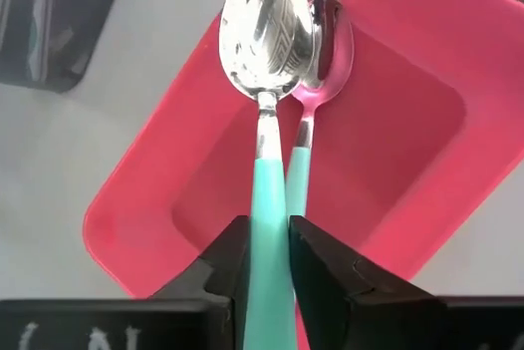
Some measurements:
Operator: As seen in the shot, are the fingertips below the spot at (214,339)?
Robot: No.
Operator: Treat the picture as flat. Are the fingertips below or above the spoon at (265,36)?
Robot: Below.
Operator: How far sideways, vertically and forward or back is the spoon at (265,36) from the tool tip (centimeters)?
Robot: Left by 0.4 cm, up by 6.2 cm and forward by 2.6 cm.
